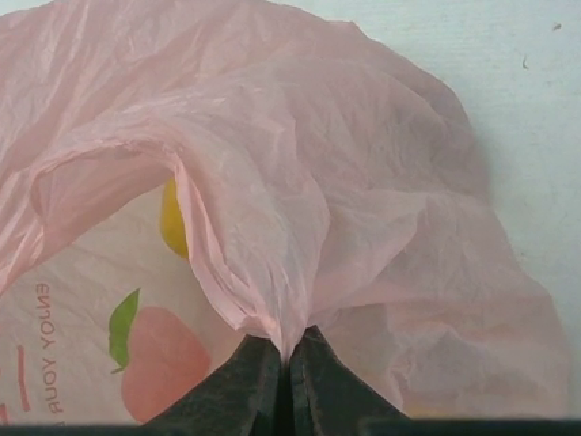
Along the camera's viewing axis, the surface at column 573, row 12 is 35.7 cm out.
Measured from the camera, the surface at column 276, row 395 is 9.2 cm away.
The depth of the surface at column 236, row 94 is 18.1 cm.
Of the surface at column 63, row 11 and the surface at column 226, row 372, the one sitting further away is the surface at column 63, row 11.
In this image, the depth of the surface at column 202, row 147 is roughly 15.4 cm.
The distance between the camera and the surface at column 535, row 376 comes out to 28.5 cm.
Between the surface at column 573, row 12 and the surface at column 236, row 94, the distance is 27.0 cm.
